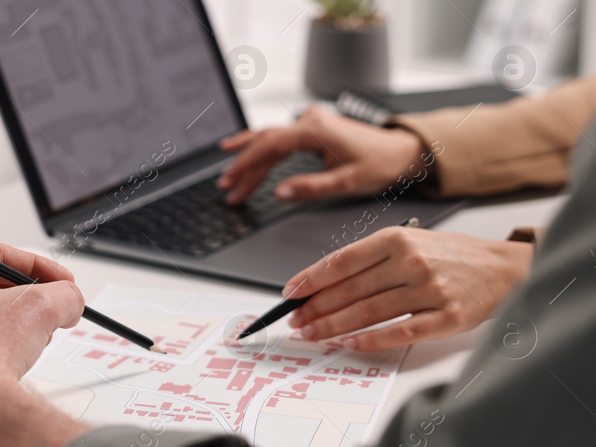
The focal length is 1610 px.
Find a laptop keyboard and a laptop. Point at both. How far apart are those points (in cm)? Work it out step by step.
Laptop keyboard: pixel (207, 213), depth ≈ 115.9 cm
Laptop: pixel (138, 109), depth ≈ 120.5 cm
Offset in the image plane ≈ 9.2 cm
Depth offset = 120.5 - 115.9 = 4.6 cm
Straight-line distance = √(offset in the image plane² + depth offset²) = √(9.2² + 4.6²) = 10.3 cm
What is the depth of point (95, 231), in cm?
111.8
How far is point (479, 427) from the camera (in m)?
0.68
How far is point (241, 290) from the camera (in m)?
1.04
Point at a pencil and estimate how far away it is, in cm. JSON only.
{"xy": [25, 279], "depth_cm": 90.4}
